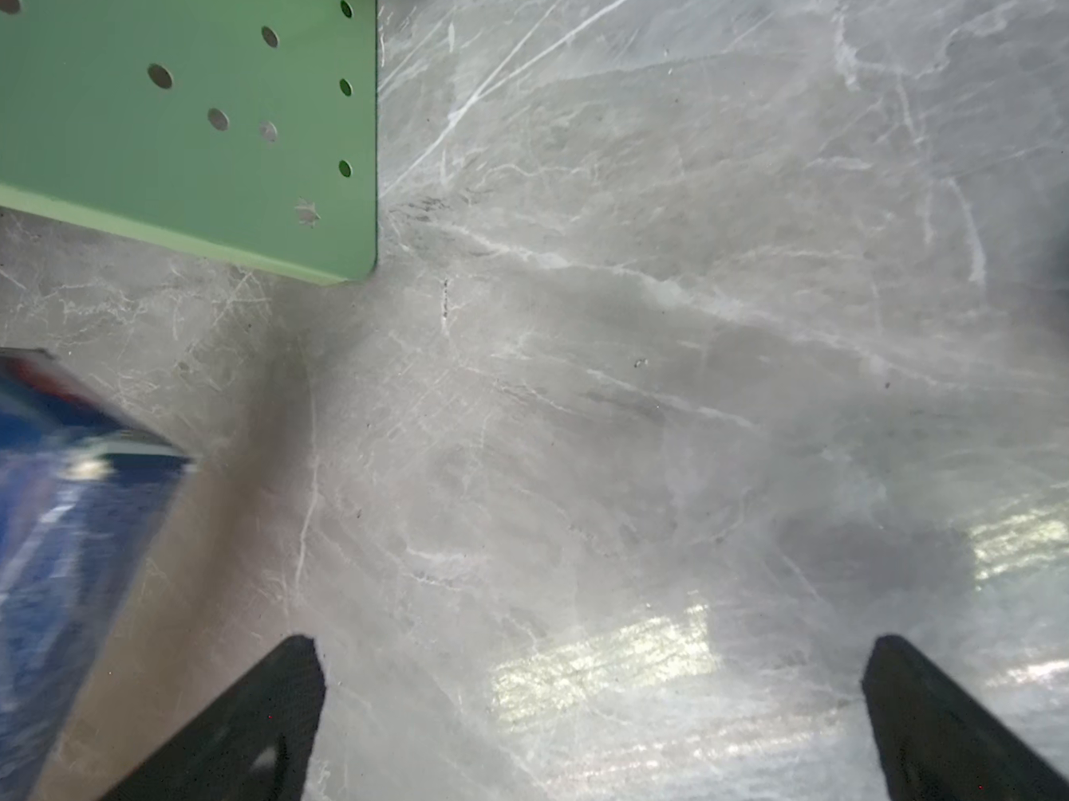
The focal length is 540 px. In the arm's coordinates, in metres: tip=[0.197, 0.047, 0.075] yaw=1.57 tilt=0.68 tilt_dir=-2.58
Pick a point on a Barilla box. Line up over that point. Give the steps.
Barilla box: pixel (14, 489)
Where the gripper would land: (684, 562)
Offset right in the image ≈ -0.131 m
Offset up in the image ≈ 0.025 m
Image right, in the arm's axes = (cos(yaw), sin(yaw)) = (cos(1.57), sin(1.57)) = (0.001, 1.000)
Image up, in the arm's axes = (-sin(yaw), cos(yaw)) = (-1.000, 0.001)
Move = offset right × image right + offset up × image up = -0.131 × (0.001, 1.000) + 0.025 × (-1.000, 0.001) = (-0.025, -0.131) m
Target = tip + move = (0.197, 0.047) + (-0.025, -0.131) = (0.172, -0.084) m
Length of the move = √((-0.025)² + (-0.131)²) = 0.133 m
Lined up already (within 0.02 m)? 0.133 ≥ 0.02, so no
